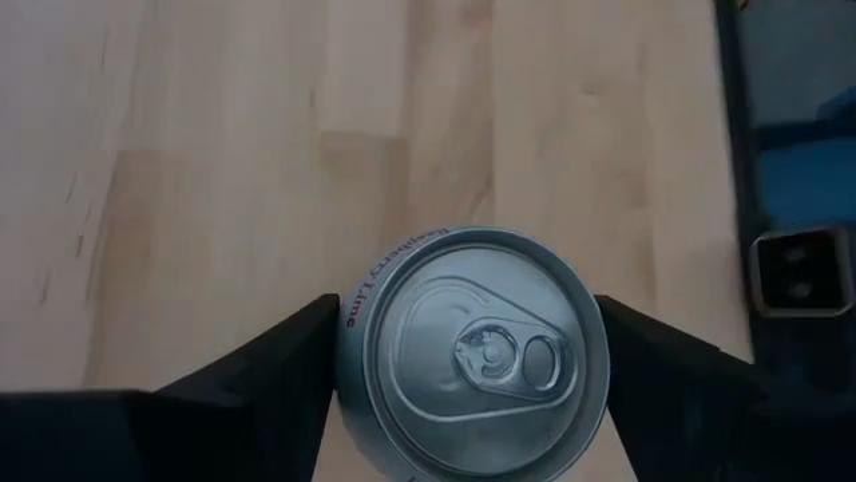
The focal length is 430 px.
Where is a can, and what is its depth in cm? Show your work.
Position in the image: (474, 350)
Opposite edges: (337, 354), (607, 354)
Size in pixels = 607 − 337 = 270 px
Actual size ≈ 5.8 cm
Distance = focal length × actual size / size in pixels = 430 × 5.8 / 270 = 9.2 cm
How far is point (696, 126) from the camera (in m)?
0.269
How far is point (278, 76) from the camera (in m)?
0.228
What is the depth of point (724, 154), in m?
0.269
